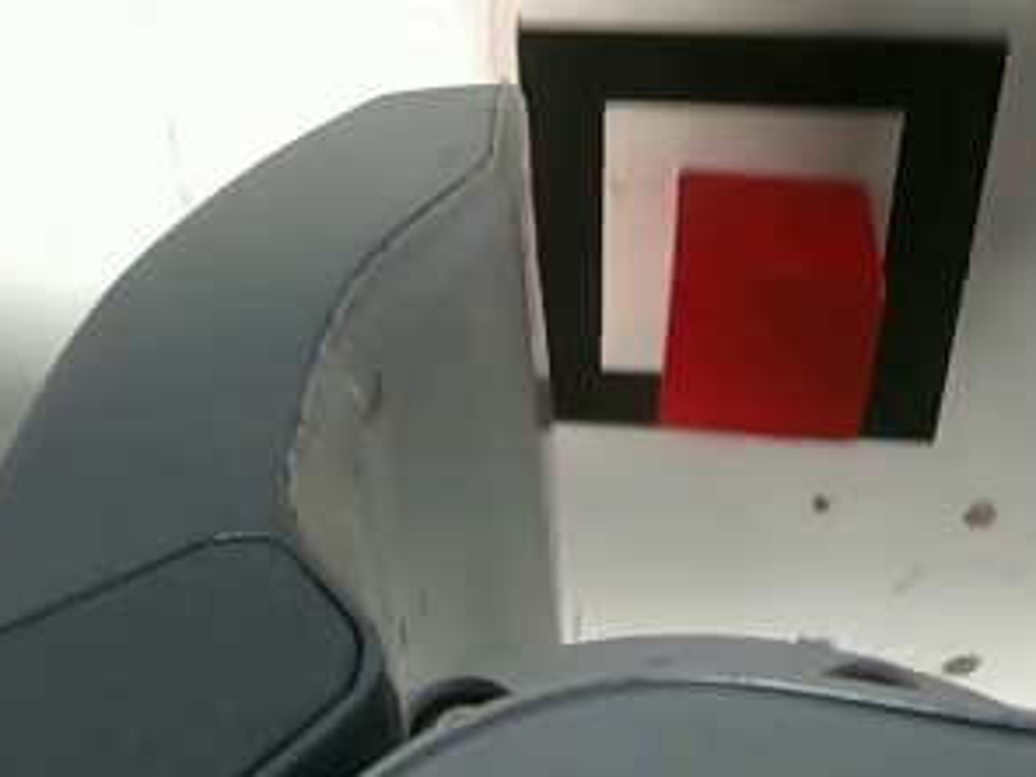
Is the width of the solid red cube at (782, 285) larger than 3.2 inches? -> No.
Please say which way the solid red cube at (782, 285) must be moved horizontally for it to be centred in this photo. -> Left.
